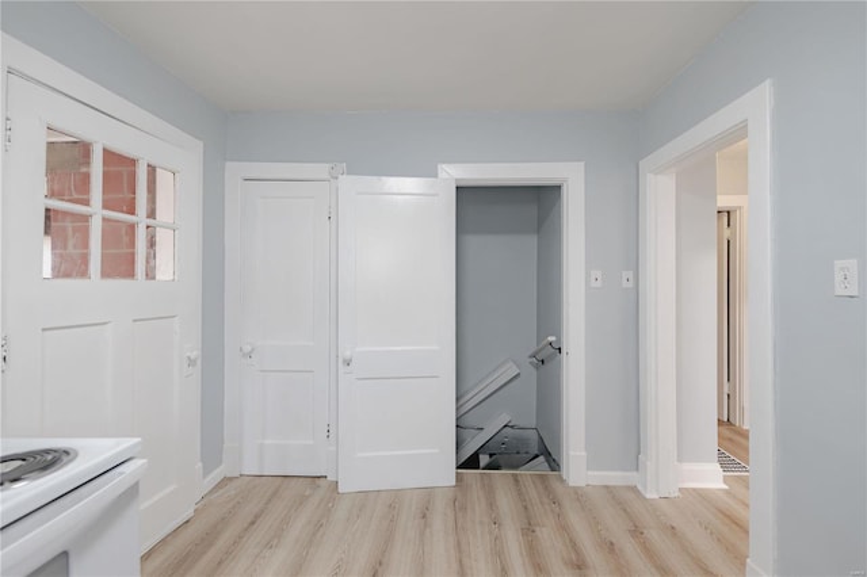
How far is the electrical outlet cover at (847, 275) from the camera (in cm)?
147.9
